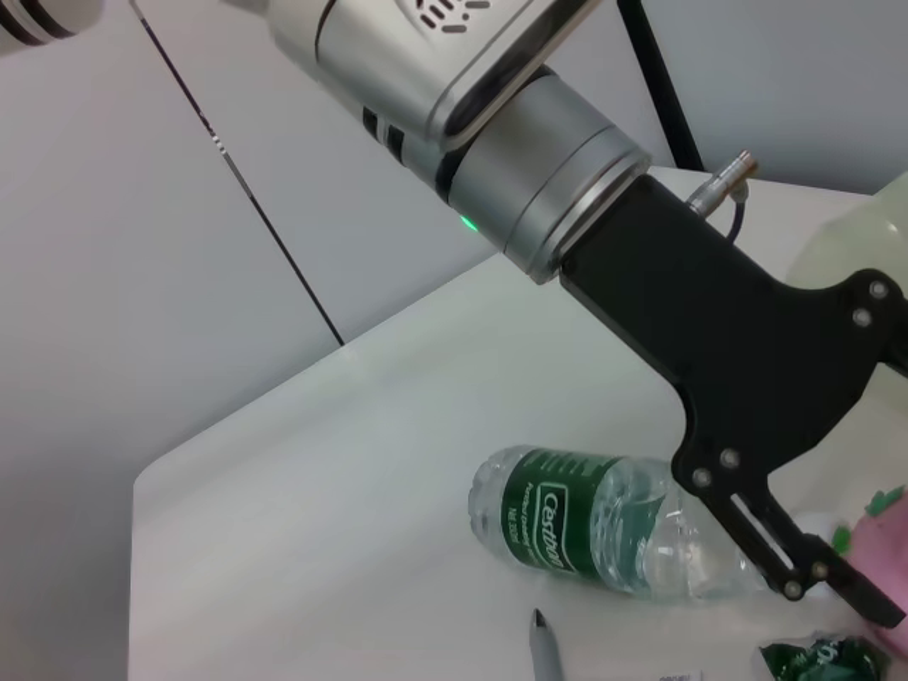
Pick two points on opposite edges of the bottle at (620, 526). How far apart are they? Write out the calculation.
Actual span ≈ 5.7 cm
Endpoints: (611, 588), (630, 459)
Span in the image = √((630 − 611)² + (588 − 459)²) = 130 px
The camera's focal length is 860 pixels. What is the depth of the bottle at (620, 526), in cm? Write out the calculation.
Distance from the camera = focal length × actual span / span in the image = 860 × 5.7 / 130 = 37.7 cm
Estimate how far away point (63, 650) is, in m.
0.840
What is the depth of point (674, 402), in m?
0.512
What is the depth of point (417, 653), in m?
0.429
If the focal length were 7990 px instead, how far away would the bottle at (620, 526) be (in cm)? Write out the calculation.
Distance from the camera = focal length × actual span / span in the image = 7990 × 5.7 / 130 = 350.3 cm
